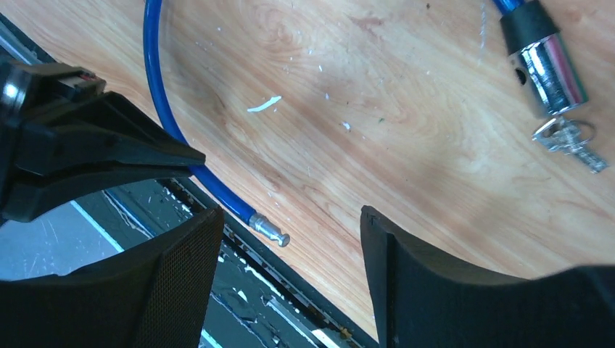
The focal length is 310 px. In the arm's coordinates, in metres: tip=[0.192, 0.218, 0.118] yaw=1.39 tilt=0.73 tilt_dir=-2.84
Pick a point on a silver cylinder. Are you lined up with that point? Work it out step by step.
Silver cylinder: at (541, 61)
Where the gripper would land if lowered vertically: (348, 169)
Error right in the picture: about 0.111 m
Error up in the picture: about 0.073 m
Picture right, in the arm's axes = (cos(yaw), sin(yaw)) = (cos(1.39), sin(1.39)) = (0.180, 0.984)
Picture up, in the arm's axes = (-sin(yaw), cos(yaw)) = (-0.984, 0.180)
Move = error right * picture right + error up * picture up = 0.111 * (0.180, 0.984) + 0.073 * (-0.984, 0.180) = (-0.052, 0.122) m
Target = tip + move = (0.192, 0.218) + (-0.052, 0.122) = (0.140, 0.340) m
Distance to move = sqrt((-0.052)^2 + 0.122^2) = 0.133 m
Lined up (within 0.02 m)? 0.133 >= 0.02, so no
